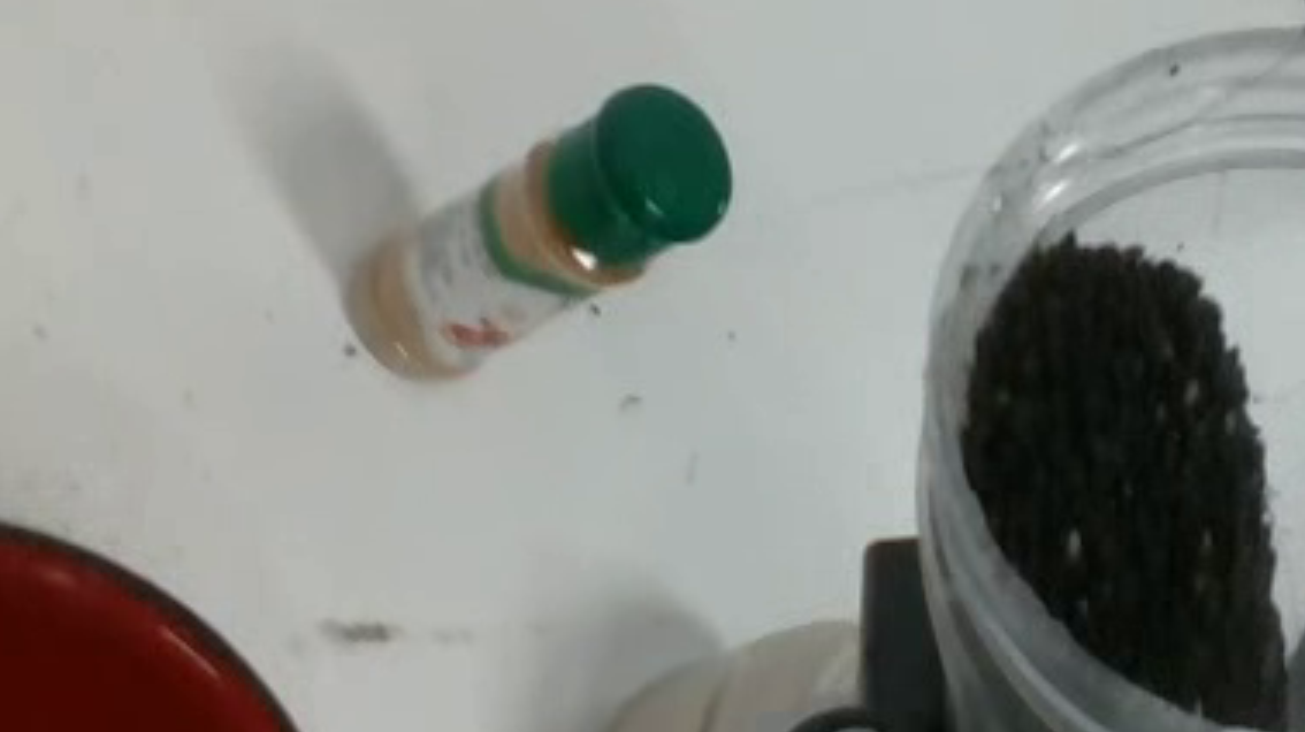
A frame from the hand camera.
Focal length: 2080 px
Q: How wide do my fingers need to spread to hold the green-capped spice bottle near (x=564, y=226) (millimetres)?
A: 33 millimetres.
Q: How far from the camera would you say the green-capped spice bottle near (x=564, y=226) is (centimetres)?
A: 45.0 centimetres.
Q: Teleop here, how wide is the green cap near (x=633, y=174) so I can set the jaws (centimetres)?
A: 4.0 centimetres.
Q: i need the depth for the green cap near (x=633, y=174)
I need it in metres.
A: 0.438 metres.
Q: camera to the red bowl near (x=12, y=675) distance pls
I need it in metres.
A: 0.373 metres.
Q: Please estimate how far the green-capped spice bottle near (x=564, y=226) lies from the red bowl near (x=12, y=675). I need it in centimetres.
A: 14.2 centimetres.
